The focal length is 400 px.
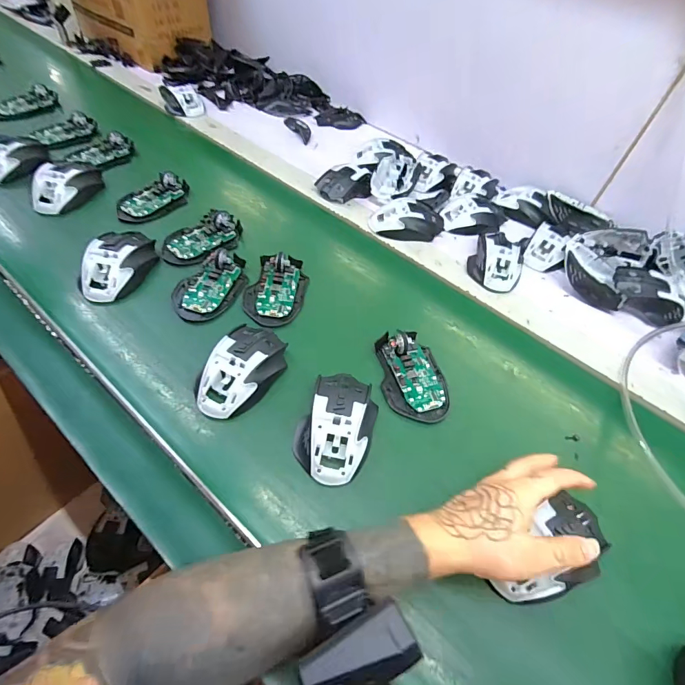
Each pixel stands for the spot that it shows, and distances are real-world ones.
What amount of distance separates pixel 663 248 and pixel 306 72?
0.777 metres

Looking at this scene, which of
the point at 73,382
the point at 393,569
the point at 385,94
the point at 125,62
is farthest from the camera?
the point at 125,62

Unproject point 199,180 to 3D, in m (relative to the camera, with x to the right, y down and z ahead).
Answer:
(-0.235, -0.265, 0.659)

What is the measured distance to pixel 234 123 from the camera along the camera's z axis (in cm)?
80.3

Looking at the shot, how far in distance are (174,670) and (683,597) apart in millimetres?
417

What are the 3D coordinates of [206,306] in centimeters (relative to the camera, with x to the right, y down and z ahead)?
(-16.7, -4.4, 49.3)

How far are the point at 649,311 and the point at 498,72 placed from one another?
1.462 feet

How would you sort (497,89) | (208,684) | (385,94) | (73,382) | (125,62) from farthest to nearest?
(125,62)
(385,94)
(497,89)
(73,382)
(208,684)

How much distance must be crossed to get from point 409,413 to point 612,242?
0.437 m

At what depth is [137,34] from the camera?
2.852ft

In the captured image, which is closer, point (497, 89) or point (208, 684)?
point (208, 684)

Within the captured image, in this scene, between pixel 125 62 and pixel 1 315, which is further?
pixel 125 62

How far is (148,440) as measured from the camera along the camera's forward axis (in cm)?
39.0

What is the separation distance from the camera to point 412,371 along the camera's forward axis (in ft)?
1.522

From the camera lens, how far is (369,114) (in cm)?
83.9

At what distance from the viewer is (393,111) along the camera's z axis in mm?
801

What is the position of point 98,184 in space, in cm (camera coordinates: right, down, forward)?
(-38.1, -24.7, 62.8)

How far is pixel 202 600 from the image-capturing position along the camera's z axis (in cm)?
24.0

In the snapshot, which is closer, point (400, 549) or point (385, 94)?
point (400, 549)

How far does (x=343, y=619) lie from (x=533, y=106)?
0.746 m

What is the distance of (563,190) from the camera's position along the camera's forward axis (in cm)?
67.2

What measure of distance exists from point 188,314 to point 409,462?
30.7 cm

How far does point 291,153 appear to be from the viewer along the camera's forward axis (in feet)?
2.460
